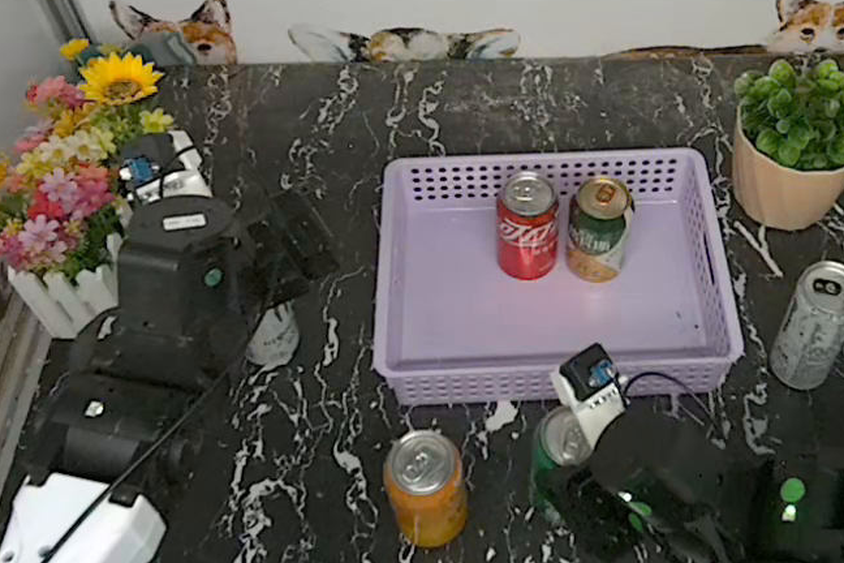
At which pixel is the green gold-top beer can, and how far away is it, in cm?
(599, 213), 95.6 cm
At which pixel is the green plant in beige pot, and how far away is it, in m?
(805, 130), 0.984 m
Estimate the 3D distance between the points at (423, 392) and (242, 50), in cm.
57.1
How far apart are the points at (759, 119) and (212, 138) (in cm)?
64.1
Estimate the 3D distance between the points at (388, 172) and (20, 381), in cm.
42.9
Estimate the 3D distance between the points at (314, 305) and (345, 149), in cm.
21.4
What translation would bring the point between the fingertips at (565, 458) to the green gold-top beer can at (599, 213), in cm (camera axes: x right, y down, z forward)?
4.1, -19.3, 14.8
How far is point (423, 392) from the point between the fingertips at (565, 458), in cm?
17.1
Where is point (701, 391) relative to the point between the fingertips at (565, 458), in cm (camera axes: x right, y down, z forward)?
13.7, -2.2, 13.1
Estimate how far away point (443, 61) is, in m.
1.261
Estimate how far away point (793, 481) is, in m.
0.595
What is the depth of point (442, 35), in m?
1.252
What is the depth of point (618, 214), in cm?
95.5
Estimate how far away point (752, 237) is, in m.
1.069
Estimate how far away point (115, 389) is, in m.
0.532
